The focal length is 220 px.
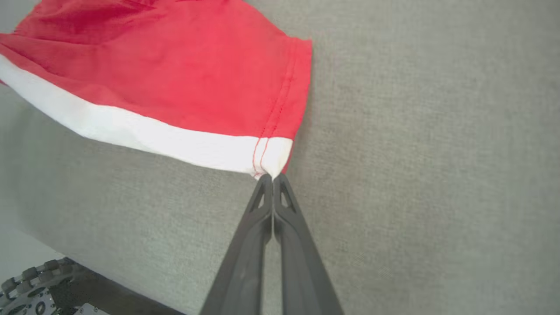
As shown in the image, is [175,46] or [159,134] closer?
[159,134]

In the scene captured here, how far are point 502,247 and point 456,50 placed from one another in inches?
6.49

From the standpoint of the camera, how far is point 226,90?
0.195 metres

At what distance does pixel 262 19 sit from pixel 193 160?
150mm

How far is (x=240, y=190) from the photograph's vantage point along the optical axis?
6.94 inches

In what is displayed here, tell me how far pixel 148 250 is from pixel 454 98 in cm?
28.5

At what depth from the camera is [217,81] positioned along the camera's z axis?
19.9 cm

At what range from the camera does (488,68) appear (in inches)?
6.91

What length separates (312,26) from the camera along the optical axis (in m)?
0.204

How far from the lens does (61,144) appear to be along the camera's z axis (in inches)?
8.44

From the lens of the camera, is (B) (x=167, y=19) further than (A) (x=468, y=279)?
Yes

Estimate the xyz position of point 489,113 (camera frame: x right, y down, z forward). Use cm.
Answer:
(16.6, -4.8, 16.5)

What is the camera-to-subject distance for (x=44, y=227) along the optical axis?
20.3 cm

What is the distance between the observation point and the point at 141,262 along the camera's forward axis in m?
0.180

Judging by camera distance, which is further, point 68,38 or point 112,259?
point 68,38

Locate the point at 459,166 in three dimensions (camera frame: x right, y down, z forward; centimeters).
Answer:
(13.4, -0.6, 15.8)

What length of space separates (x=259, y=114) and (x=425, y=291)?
7.15 inches

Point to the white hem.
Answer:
(271, 177)
